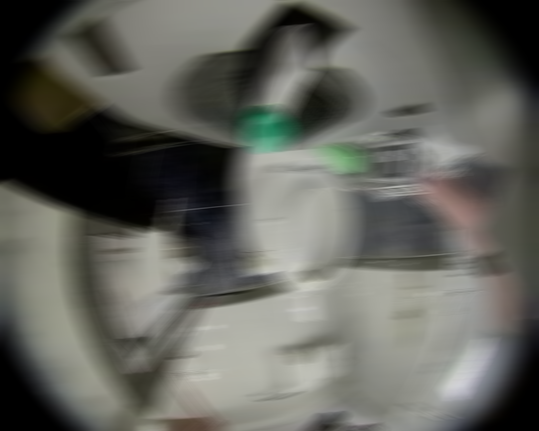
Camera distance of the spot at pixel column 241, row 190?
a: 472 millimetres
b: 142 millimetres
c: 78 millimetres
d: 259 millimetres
a
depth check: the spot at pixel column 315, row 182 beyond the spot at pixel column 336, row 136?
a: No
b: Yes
b
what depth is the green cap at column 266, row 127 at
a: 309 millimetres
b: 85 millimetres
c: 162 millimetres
b
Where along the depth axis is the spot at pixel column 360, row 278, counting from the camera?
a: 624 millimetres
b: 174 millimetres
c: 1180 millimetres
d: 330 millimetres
a
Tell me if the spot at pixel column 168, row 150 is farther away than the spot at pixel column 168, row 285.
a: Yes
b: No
a
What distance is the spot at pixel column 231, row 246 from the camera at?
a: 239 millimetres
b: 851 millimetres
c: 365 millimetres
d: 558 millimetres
d
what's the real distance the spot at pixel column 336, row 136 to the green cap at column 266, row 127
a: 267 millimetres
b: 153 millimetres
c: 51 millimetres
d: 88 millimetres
c
